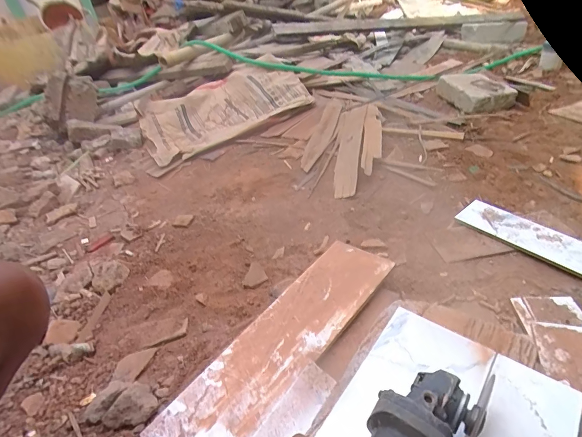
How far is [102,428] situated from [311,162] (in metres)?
0.80

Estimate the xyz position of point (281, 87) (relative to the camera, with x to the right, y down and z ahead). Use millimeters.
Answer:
(-38, -521, 1382)

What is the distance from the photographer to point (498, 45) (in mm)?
1802

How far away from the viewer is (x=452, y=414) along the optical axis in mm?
343

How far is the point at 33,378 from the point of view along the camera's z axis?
2.019 ft

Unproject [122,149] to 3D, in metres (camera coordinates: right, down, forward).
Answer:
(-0.650, -0.264, 1.339)

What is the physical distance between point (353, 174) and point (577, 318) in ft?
1.84

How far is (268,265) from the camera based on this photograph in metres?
0.78

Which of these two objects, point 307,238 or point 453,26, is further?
point 453,26

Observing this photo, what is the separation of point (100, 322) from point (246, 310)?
0.988ft

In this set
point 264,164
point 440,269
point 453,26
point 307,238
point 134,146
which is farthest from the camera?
point 453,26

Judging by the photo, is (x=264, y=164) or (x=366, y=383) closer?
(x=366, y=383)

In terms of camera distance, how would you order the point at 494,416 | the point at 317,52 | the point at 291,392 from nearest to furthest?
the point at 494,416
the point at 291,392
the point at 317,52

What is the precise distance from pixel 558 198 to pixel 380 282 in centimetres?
54.0

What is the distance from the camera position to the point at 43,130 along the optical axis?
1479mm

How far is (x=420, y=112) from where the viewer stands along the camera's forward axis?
129.5 centimetres

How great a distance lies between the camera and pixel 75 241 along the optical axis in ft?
3.04

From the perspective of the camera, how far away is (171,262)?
835 mm

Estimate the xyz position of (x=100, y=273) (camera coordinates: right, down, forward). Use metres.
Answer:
(-0.426, 0.124, 0.775)

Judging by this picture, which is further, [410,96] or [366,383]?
[410,96]

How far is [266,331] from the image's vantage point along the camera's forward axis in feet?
2.03

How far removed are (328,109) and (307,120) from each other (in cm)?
12.1

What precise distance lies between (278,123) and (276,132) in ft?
0.24
